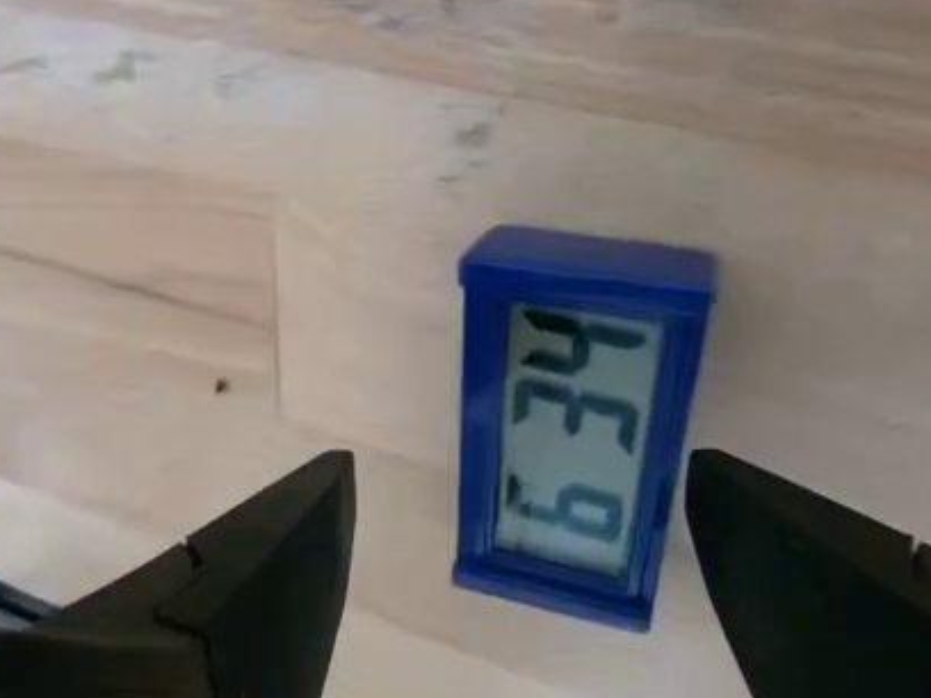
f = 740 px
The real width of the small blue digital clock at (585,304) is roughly 32 millimetres.
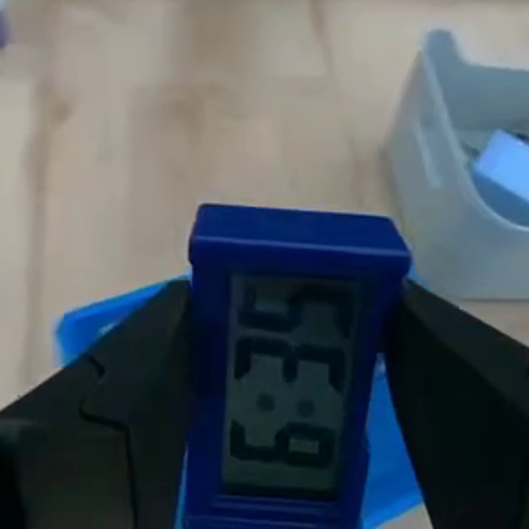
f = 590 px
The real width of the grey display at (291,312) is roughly 21 millimetres.
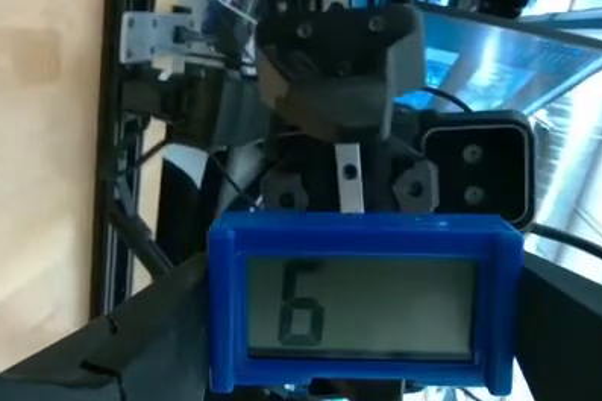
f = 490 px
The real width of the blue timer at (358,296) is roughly 34 millimetres.
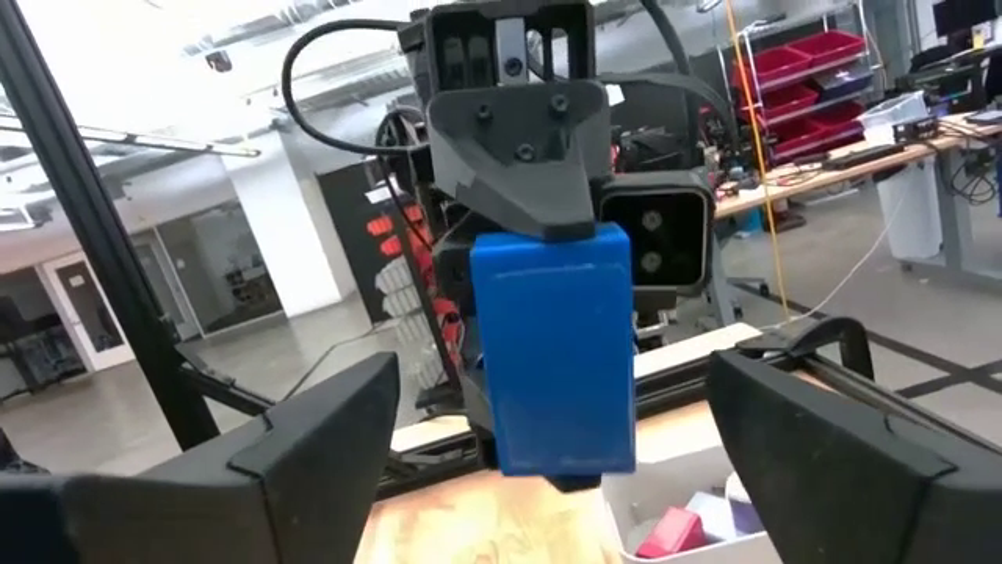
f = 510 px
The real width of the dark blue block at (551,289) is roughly 34 millimetres.
